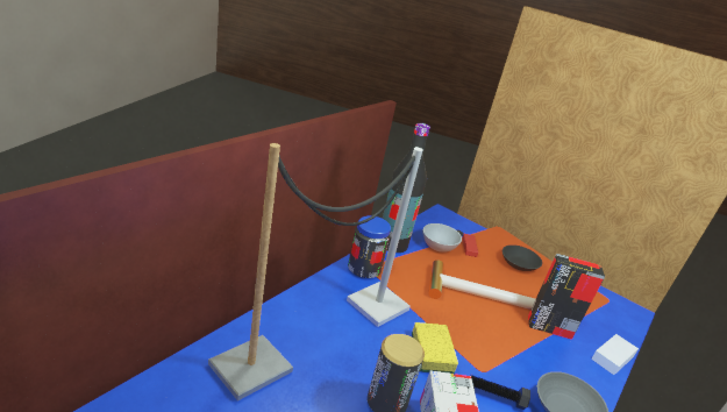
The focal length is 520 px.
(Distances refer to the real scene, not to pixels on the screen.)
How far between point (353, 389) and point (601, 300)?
0.676 m

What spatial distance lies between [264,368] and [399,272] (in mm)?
414

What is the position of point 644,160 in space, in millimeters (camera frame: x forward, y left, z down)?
(1308, -703, -114)

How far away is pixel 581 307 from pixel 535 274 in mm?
232

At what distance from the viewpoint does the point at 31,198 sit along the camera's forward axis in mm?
763

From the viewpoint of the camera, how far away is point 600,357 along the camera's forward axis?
3.277 ft

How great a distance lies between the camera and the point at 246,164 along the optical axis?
109.5 centimetres

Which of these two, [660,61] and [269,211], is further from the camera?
[660,61]

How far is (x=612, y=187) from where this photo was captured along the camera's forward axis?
137.4 cm

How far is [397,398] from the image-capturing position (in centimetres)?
77.7

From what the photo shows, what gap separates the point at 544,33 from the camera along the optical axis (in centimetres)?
136.8

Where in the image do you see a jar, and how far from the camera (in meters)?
(369, 247), 1.060 meters

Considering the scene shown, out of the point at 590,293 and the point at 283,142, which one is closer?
the point at 590,293

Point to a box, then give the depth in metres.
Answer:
(614, 354), 1.003 metres

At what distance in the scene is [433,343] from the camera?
0.925 meters

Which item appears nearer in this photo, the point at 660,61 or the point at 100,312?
the point at 100,312

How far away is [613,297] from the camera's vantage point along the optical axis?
122.3cm

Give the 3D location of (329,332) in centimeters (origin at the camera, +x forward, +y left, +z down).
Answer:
(94.5, 6.1, 23.0)

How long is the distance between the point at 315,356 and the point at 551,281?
47.4cm
